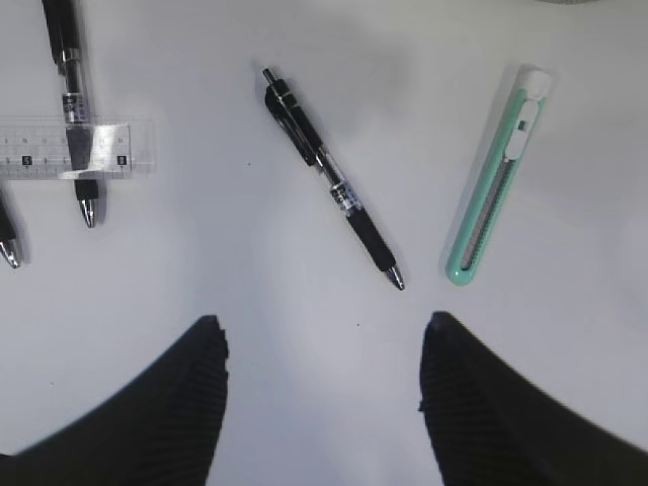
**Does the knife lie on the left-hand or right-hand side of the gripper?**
right

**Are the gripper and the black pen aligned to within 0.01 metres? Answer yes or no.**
no

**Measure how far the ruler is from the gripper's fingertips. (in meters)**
0.223 metres

